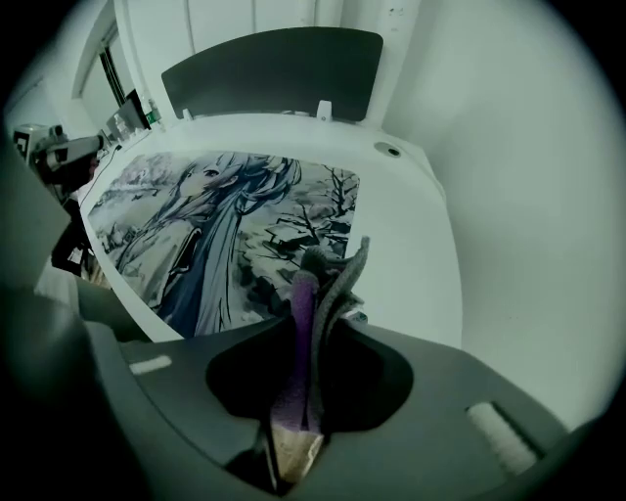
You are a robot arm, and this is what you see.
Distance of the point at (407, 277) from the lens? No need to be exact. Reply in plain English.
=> The range from the camera to the point at (407, 277) is 0.15 metres.
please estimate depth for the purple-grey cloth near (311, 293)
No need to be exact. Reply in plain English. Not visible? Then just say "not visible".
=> The purple-grey cloth near (311, 293) sits 0.10 metres from the camera.
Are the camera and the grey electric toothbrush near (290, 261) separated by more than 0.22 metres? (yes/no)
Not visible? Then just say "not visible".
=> not visible
